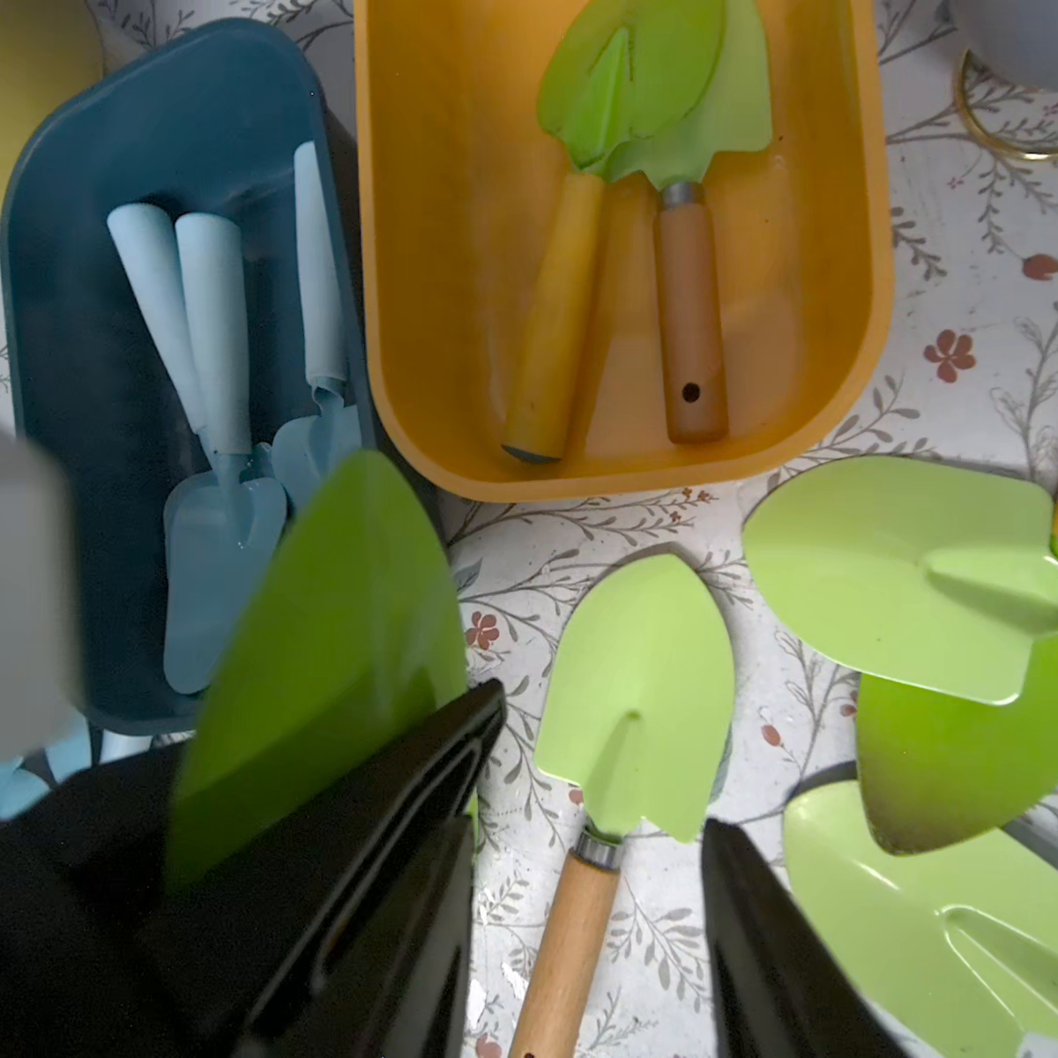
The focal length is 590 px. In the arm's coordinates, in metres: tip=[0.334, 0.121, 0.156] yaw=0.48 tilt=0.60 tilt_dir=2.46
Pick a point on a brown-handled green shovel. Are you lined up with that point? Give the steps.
Brown-handled green shovel: at (635, 697)
Going straight down, the gripper lands at: (693, 689)
Offset right in the picture ≈ -0.024 m
Offset up in the picture ≈ -0.005 m
Picture right, in the arm's axes = (cos(yaw), sin(yaw)) = (cos(0.48), sin(0.48)) = (0.887, 0.462)
Picture up, in the arm's axes = (-sin(yaw), cos(yaw)) = (-0.462, 0.887)
Move = offset right × picture right + offset up × picture up = -0.024 × (0.887, 0.462) + (-0.005) × (-0.462, 0.887) = (-0.019, -0.016) m
Goal = tip + move = (0.334, 0.121) + (-0.019, -0.016) = (0.315, 0.105) m
Distance to move = √((-0.019)² + (-0.016)²) = 0.025 m
Lined up (within 0.02 m)? 0.025 ≥ 0.02, so no
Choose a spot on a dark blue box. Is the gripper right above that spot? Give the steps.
Dark blue box: at (76, 276)
Going straight down, the gripper lands at: (693, 689)
Offset right in the picture ≈ -0.276 m
Offset up in the picture ≈ 0.167 m
Picture right, in the arm's axes = (cos(yaw), sin(yaw)) = (cos(0.48), sin(0.48)) = (0.887, 0.462)
Picture up, in the arm's axes = (-sin(yaw), cos(yaw)) = (-0.462, 0.887)
Move = offset right × picture right + offset up × picture up = -0.276 × (0.887, 0.462) + 0.167 × (-0.462, 0.887) = (-0.322, 0.021) m
Goal = tip + move = (0.334, 0.121) + (-0.322, 0.021) = (0.012, 0.142) m
Distance to move = √((-0.322)² + 0.021²) = 0.323 m
Lined up (within 0.02 m)? 0.323 ≥ 0.02, so no
